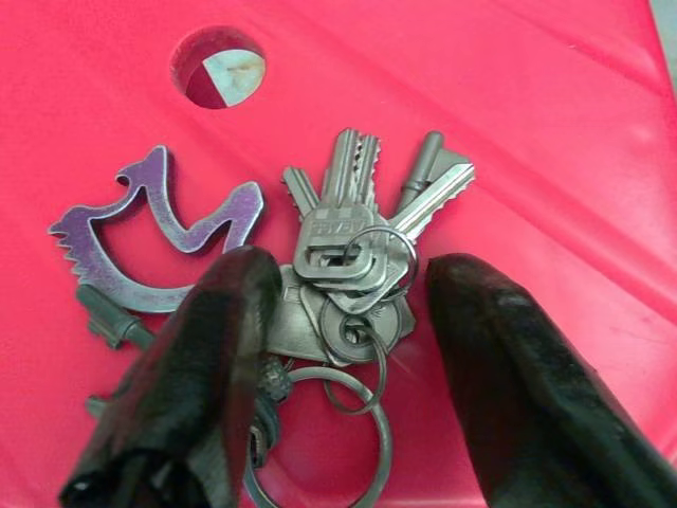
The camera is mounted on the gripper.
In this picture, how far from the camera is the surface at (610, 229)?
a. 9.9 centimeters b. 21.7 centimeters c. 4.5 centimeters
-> a. 9.9 centimeters
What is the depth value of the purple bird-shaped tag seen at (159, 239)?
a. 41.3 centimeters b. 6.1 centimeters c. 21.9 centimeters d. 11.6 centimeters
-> d. 11.6 centimeters
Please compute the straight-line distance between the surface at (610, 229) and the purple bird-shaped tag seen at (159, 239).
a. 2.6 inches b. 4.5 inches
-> b. 4.5 inches
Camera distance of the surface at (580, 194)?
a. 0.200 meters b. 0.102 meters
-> b. 0.102 meters
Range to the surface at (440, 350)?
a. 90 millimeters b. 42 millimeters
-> a. 90 millimeters
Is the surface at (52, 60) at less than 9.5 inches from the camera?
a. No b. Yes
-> b. Yes
